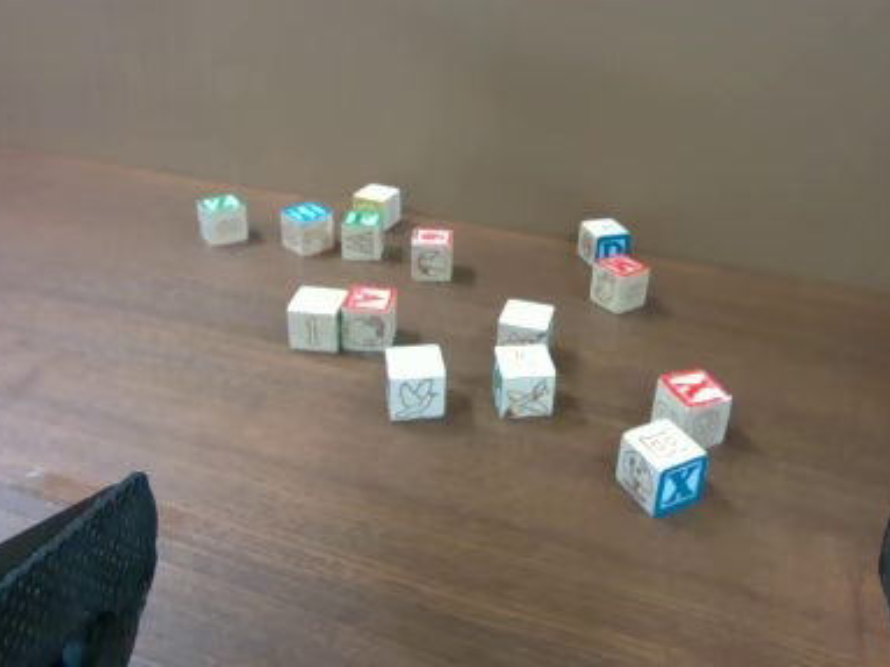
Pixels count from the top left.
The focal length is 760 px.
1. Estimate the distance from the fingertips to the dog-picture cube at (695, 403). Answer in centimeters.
31.5 cm.
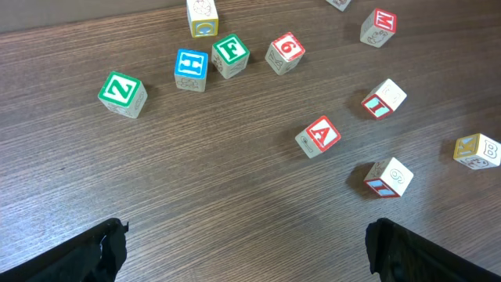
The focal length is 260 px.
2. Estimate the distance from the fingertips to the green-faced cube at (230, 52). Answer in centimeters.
21.5 cm.
